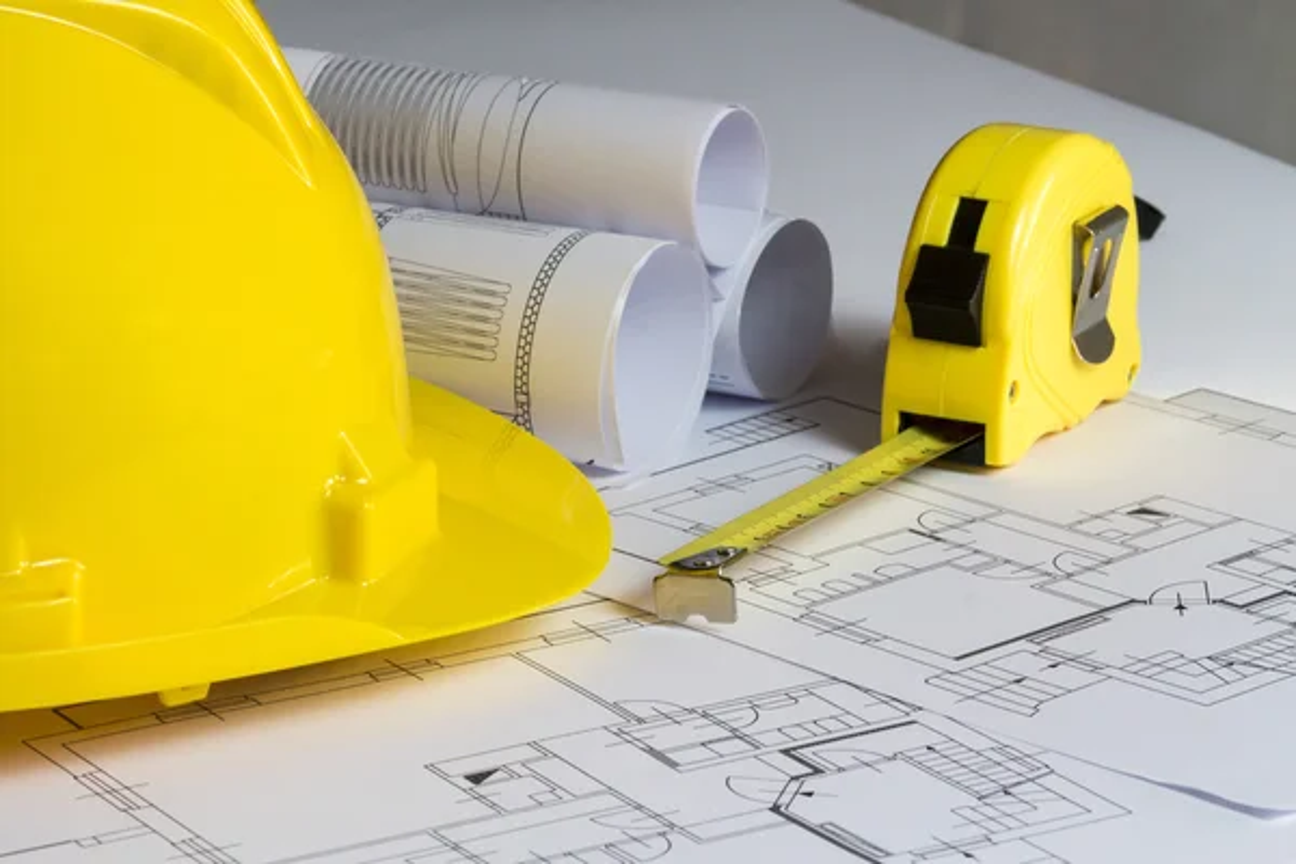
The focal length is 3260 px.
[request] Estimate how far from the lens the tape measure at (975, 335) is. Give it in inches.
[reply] About 24.7 in.
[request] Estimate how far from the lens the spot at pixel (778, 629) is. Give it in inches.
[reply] About 22.6 in.
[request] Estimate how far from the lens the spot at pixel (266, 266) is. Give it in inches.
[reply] About 21.1 in.
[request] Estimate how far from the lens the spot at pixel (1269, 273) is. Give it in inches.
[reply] About 29.9 in.
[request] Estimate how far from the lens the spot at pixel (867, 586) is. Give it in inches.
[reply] About 23.2 in.
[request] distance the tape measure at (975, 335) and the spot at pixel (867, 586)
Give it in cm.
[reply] Looks like 6.5 cm.
